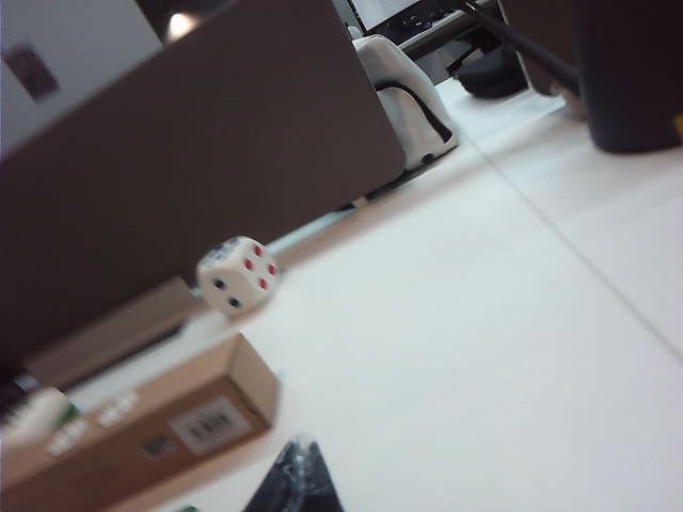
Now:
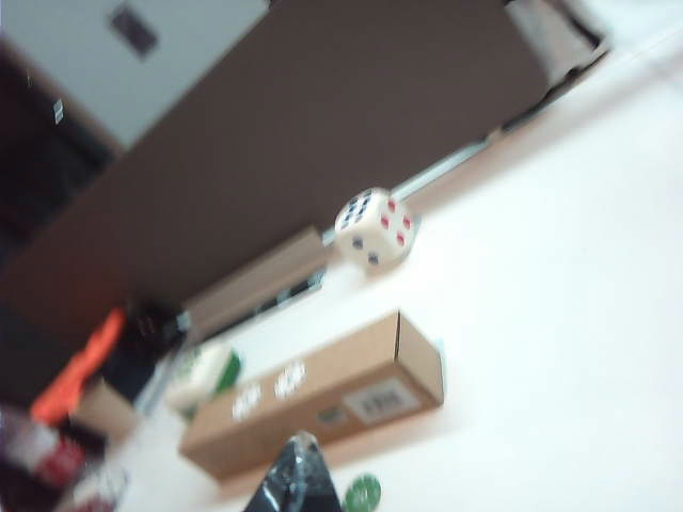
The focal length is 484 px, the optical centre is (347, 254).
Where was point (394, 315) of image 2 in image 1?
[234, 337]
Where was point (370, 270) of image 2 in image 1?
[233, 314]
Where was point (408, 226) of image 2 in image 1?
[272, 272]
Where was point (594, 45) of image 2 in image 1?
[445, 139]
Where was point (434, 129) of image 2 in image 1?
[306, 191]
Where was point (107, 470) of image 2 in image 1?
out of view
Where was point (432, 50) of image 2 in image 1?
[306, 120]
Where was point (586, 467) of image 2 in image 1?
[387, 463]
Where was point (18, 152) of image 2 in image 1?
out of view
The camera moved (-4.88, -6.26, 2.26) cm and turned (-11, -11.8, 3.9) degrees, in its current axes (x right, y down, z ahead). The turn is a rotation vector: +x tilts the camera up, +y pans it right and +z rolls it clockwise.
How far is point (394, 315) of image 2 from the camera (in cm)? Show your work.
Same point in image 1: (234, 337)
Lens distortion: small
With the camera's turn undone = (234, 337) rotated by (11, 11.8, -3.9) degrees = (339, 246)
Shift in y = 246 − 315 = -69 px
Pixels from centre = 246 − 254 = -8 px
Depth = (focal length × move down − pixels from centre × move ahead) ÷ shift = (484 × (-6.26) − (-8) × 2.26) ÷ (-69) = (-3029.84 − (-18.08)) ÷ (-69) = -3011.76 ÷ (-69) = 43.6 cm
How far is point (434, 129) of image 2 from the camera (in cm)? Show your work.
Same point in image 1: (306, 191)
Lens distortion: small
With the camera's turn undone = (306, 191) rotated by (11, 11.8, -3.9) degrees = (399, 92)
Shift in y = 92 − 129 = -37 px
Pixels from centre = 92 − 254 = -162 px
Depth = (focal length × move down − pixels from centre × move ahead) ÷ shift = (484 × (-6.26) − (-162) × 2.26) ÷ (-37) = (-3029.84 − (-366.12)) ÷ (-37) = -2663.72 ÷ (-37) = 72.0 cm
